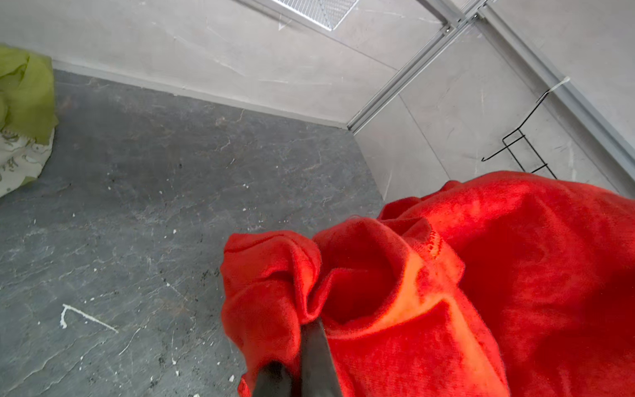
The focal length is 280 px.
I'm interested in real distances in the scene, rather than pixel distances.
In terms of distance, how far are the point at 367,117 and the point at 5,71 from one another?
33.98 inches

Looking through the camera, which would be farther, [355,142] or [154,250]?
[355,142]

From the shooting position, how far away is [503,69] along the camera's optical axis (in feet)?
2.26

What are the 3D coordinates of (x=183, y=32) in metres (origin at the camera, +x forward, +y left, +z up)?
(0.497, 0.258, 0.299)

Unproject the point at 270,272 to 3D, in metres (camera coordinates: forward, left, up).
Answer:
(0.093, 0.016, -0.022)

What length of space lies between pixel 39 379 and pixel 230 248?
0.35 meters

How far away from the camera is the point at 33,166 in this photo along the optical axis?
0.34m

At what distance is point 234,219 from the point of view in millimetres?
524

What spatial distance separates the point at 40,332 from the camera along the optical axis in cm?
30.5

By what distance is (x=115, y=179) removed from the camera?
1.371 feet

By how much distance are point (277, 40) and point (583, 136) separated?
0.66 m

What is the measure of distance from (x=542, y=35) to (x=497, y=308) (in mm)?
740

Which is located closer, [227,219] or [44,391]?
[44,391]

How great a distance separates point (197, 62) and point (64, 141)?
287 millimetres

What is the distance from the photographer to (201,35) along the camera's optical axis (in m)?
0.52

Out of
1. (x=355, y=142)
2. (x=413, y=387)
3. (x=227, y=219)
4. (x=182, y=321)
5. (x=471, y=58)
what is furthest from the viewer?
(x=355, y=142)

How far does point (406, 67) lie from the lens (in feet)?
2.75

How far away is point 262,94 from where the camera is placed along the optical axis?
712 millimetres

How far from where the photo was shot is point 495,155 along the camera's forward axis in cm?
71.2

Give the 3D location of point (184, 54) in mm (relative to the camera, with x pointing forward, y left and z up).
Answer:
(535, 273, 277)

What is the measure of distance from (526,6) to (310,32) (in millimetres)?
507

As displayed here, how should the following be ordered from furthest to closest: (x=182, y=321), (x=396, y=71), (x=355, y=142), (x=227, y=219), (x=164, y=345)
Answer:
(x=355, y=142), (x=396, y=71), (x=227, y=219), (x=182, y=321), (x=164, y=345)

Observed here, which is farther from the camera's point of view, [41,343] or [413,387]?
[41,343]
